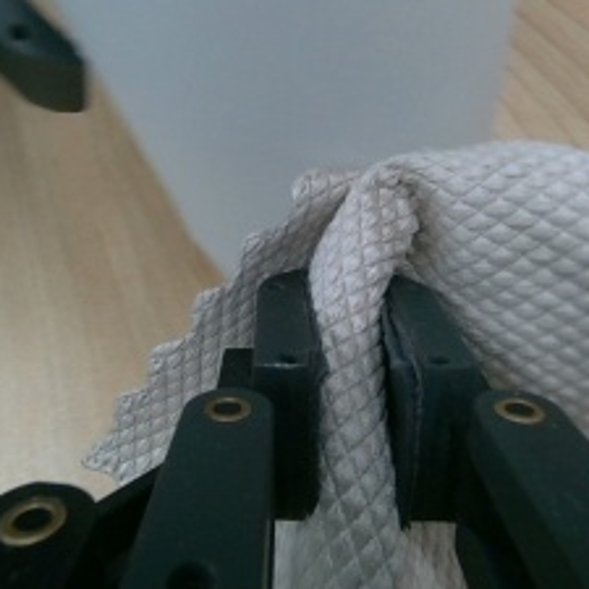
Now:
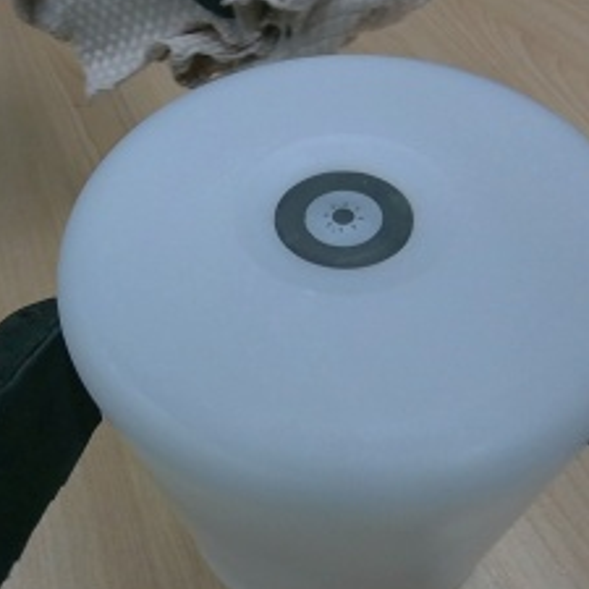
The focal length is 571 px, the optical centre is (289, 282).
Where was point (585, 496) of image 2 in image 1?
hidden
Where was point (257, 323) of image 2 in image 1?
out of view
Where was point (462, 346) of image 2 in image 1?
out of view
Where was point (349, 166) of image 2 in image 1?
out of view
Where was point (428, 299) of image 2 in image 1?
out of view
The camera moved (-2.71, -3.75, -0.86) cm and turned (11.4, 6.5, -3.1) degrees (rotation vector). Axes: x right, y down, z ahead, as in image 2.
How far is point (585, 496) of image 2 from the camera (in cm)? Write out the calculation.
Match in image 1: hidden, so can't triangulate
Depth ≈ 16.8 cm
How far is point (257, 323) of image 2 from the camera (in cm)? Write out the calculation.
Match in image 1: out of view, so can't triangulate
Depth ≈ 6.1 cm
